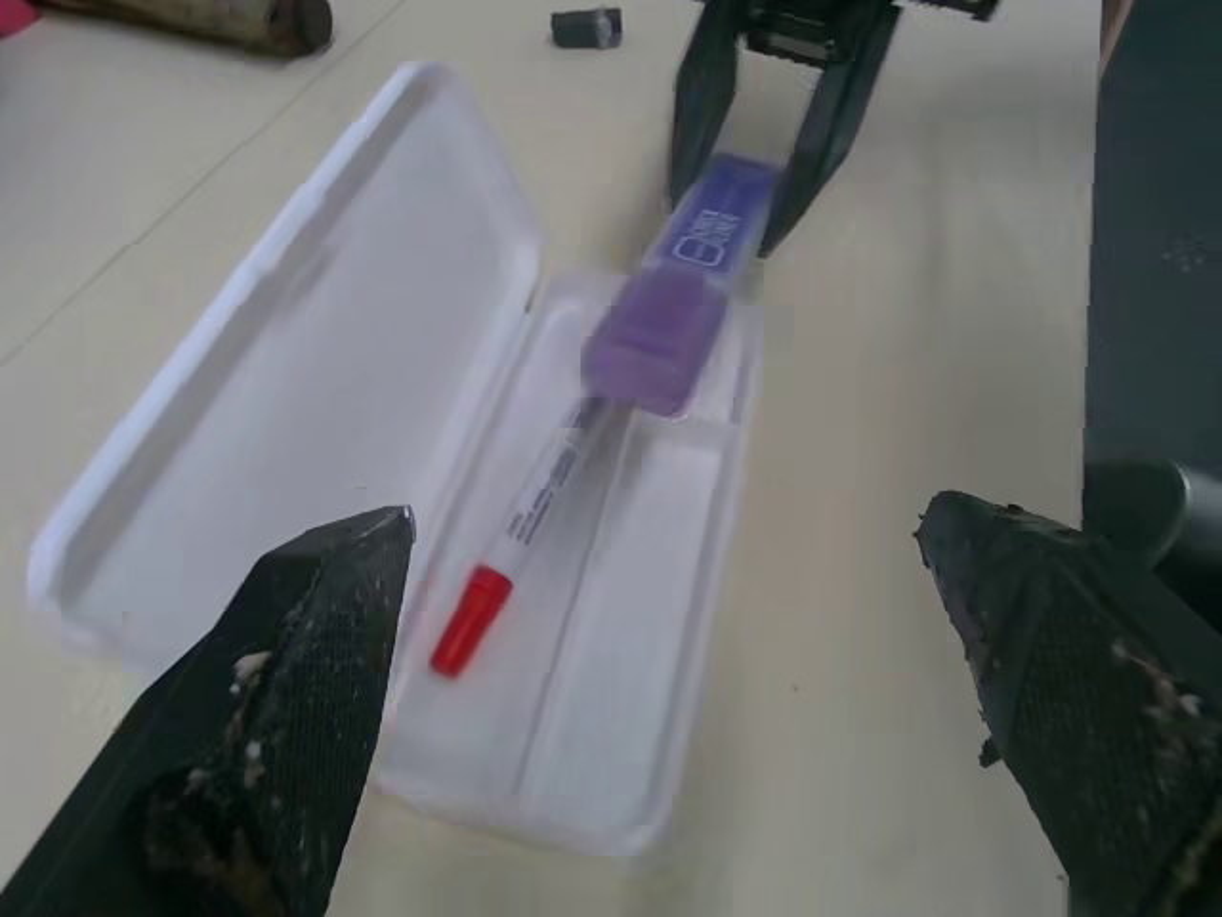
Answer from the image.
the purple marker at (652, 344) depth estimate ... 20.7 centimetres
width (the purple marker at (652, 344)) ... 2.8 centimetres
